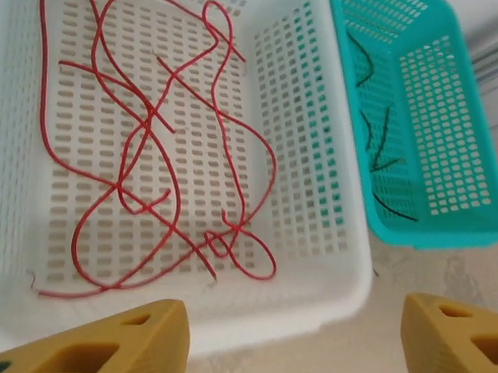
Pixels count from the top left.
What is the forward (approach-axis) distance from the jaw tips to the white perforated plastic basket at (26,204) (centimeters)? 15.5
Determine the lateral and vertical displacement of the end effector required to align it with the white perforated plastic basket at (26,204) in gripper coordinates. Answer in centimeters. left 17.7, down 6.5
